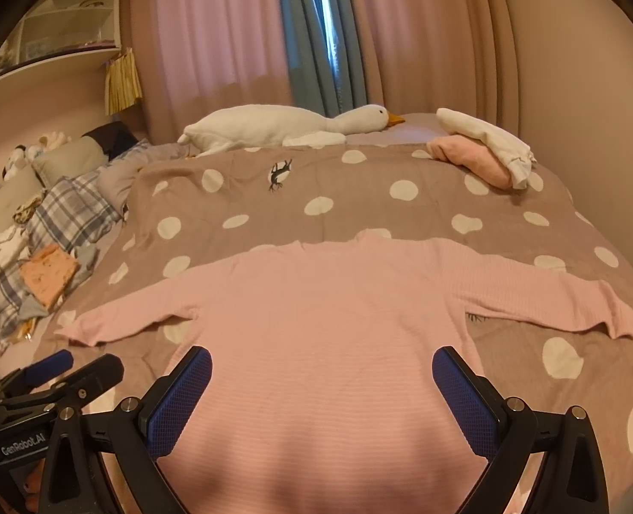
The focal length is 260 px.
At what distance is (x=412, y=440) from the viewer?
0.590ft

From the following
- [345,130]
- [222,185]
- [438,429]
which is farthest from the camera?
[345,130]

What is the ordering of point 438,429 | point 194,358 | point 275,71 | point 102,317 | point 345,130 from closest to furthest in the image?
point 194,358, point 438,429, point 102,317, point 345,130, point 275,71

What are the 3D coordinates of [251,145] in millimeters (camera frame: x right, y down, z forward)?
(-210, -363, 786)

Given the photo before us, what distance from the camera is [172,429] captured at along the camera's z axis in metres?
0.07

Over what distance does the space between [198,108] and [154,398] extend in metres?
1.74

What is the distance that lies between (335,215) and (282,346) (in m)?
0.33

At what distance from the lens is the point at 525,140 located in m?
1.06

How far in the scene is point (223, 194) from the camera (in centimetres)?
68.4

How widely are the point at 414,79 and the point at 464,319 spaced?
4.375 ft

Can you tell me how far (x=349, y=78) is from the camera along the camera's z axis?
1133mm

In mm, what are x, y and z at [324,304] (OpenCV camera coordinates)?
(11, 61, 334)

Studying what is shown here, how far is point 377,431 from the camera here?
194 millimetres

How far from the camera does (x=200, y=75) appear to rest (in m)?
1.21

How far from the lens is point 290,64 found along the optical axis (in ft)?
3.80

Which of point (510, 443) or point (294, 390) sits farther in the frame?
point (294, 390)

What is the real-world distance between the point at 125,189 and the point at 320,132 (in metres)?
0.81

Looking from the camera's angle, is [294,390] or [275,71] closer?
[294,390]

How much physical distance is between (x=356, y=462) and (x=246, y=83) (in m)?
1.63

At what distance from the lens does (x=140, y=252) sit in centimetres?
57.7

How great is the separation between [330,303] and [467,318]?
0.581 feet

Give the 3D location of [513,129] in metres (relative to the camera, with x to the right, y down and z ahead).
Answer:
(1.117, -0.760, 1.075)

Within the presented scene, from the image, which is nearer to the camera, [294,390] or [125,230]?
[294,390]
